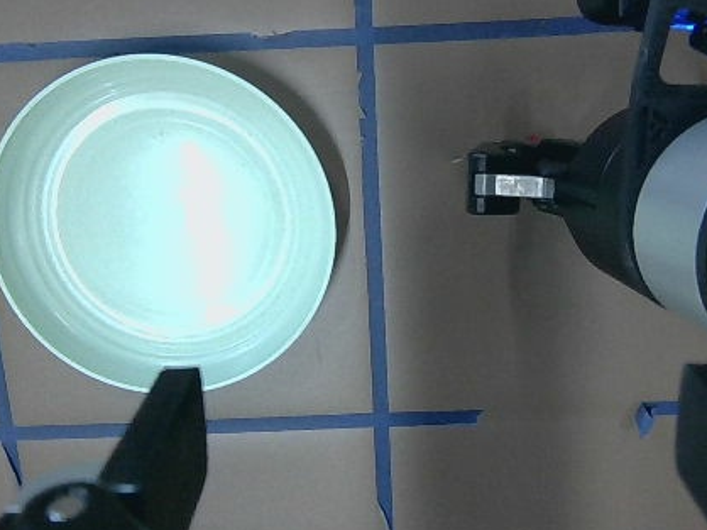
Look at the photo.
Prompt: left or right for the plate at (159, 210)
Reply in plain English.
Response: Left, no doubt.

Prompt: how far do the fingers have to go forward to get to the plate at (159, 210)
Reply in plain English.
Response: Roughly 29.7 centimeters.

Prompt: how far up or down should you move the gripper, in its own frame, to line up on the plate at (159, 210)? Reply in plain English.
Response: The gripper should go 3.1 centimeters down.

